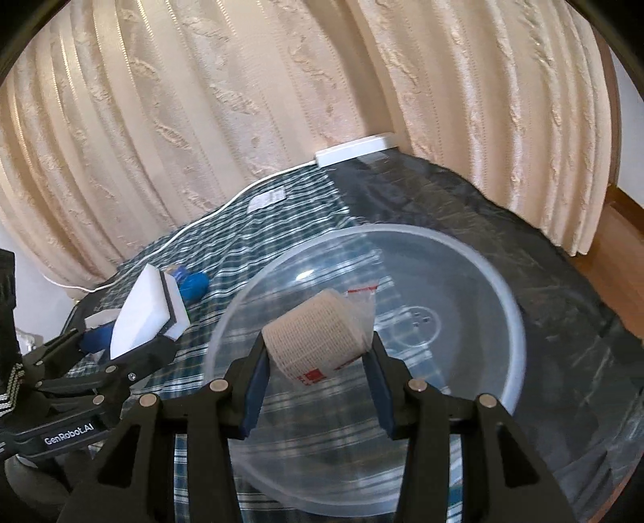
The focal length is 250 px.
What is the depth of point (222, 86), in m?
0.354
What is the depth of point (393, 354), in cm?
16.4
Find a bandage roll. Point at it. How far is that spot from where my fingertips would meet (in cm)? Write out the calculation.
Where the fingertips would meet: pixel (319, 342), depth ≈ 12.9 cm
Bandage roll: pixel (317, 334), depth ≈ 10.0 cm
Ahead = object depth - fingertip depth = 10.0 - 12.9 = -2.9 cm
Right of the fingertips ≈ -0.1 cm
Down from the fingertips ≈ -1.2 cm
Straight-line distance = sqrt(ahead^2 + right^2 + down^2) = sqrt((-2.9)^2 + (-0.1)^2 + (-1.2)^2) = 3.1 cm
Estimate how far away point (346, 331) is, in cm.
9.8
